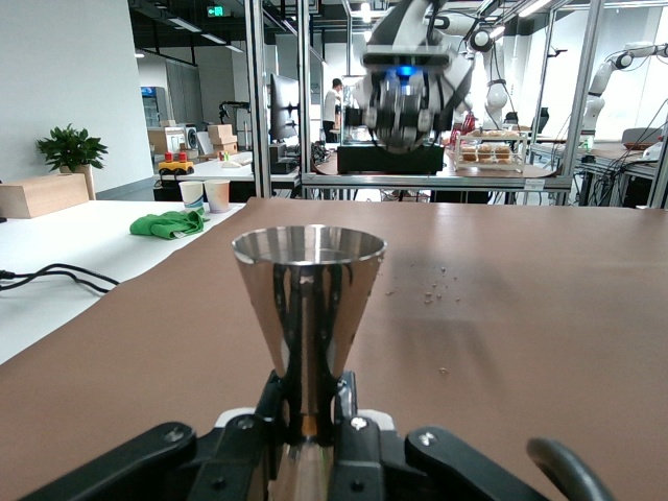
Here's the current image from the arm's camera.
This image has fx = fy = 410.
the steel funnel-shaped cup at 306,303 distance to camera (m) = 0.109
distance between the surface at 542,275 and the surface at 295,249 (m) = 0.644
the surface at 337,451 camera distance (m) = 0.104
